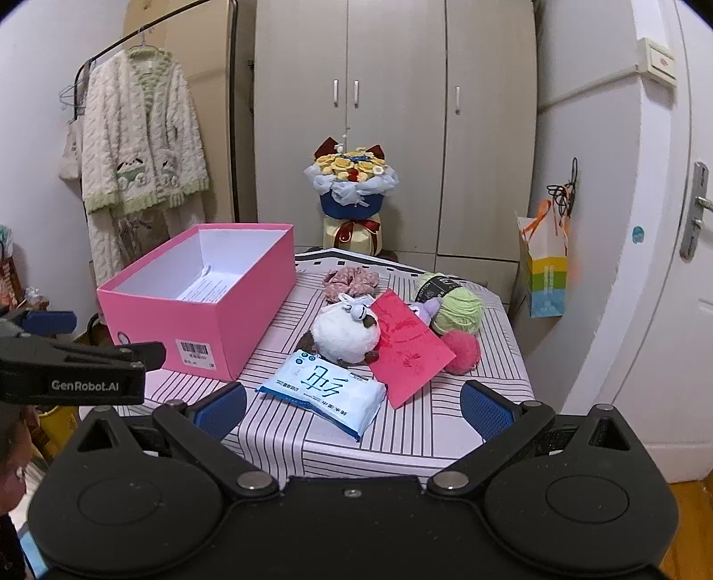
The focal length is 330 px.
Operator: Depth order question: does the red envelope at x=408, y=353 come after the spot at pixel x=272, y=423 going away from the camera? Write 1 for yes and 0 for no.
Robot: 1
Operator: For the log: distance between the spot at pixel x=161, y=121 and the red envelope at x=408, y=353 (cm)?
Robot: about 127.7 cm
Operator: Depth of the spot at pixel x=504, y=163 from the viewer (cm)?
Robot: about 105.7 cm
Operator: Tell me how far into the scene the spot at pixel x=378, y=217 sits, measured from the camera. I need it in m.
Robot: about 1.102 m
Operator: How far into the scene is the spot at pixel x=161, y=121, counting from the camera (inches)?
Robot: about 38.8 in
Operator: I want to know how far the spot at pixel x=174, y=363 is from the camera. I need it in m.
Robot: about 0.382 m
